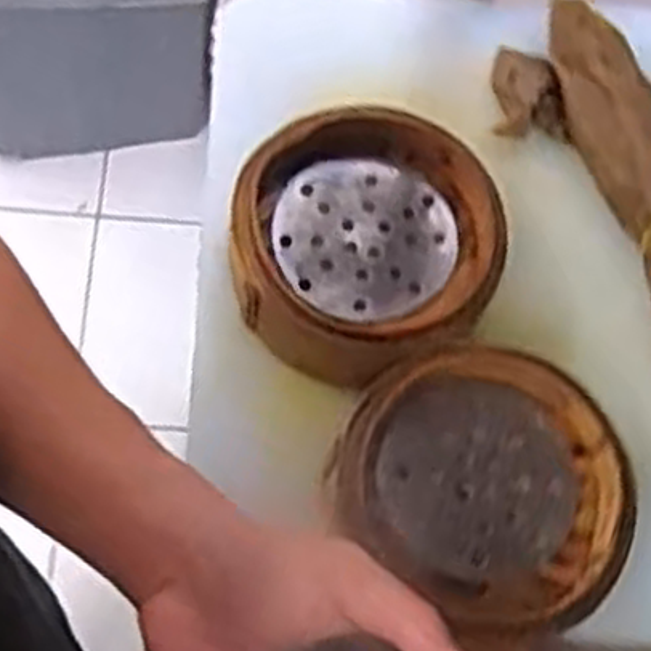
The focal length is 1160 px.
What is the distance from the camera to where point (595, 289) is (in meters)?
0.69

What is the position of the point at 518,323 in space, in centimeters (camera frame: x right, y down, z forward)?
(10.7, -0.2, 65.3)

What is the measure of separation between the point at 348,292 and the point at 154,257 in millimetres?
1030

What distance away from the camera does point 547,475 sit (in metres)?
0.60

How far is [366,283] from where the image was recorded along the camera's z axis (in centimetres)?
63.3

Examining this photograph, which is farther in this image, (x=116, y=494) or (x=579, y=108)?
(x=579, y=108)

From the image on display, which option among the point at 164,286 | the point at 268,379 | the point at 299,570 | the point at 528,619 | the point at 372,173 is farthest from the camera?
the point at 164,286

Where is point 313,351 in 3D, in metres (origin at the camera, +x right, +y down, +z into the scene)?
(-0.007, 0.014, 0.613)

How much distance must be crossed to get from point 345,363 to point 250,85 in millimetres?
239

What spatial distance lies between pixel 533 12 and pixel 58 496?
1.437 feet

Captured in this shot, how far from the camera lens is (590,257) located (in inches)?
27.68

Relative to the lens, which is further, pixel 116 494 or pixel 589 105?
pixel 589 105

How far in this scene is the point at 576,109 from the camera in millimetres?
694

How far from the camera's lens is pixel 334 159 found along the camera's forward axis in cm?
65.9

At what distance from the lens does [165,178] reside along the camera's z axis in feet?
5.32

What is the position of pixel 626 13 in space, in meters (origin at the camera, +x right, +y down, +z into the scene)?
(0.197, -0.204, 0.764)

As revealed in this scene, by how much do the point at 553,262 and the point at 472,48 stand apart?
0.15 metres

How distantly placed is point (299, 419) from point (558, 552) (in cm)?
19.8

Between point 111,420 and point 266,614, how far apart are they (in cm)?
10.5

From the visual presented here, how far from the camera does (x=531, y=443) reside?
60.9 cm

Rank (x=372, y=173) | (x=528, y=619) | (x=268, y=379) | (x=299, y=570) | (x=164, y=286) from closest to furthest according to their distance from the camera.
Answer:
(x=299, y=570) → (x=528, y=619) → (x=372, y=173) → (x=268, y=379) → (x=164, y=286)

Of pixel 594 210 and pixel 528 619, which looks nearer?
pixel 528 619

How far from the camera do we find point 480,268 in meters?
0.63
